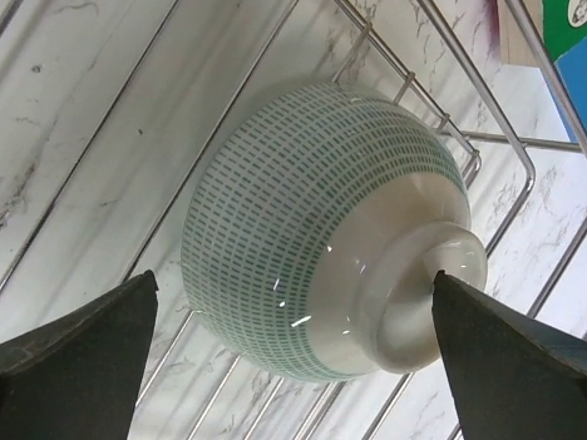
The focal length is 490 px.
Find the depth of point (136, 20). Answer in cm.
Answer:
15.1
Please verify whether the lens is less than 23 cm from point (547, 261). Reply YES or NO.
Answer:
NO.
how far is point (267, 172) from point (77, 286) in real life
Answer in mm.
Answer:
81
